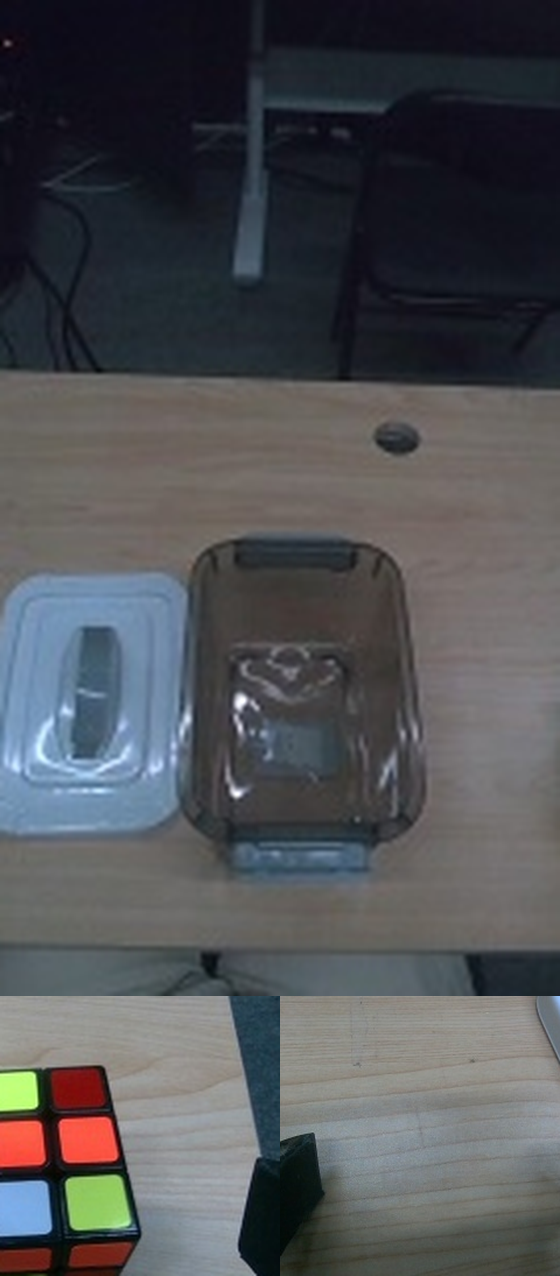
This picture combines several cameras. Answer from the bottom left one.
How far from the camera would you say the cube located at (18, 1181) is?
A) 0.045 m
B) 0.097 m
B

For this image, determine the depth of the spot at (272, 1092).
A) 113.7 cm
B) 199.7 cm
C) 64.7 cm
A

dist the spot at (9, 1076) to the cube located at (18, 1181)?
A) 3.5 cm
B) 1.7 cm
A

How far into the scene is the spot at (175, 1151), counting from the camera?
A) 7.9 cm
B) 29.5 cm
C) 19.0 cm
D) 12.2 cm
C

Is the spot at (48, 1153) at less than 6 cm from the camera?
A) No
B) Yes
A

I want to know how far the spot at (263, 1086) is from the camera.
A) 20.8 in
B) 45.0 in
B

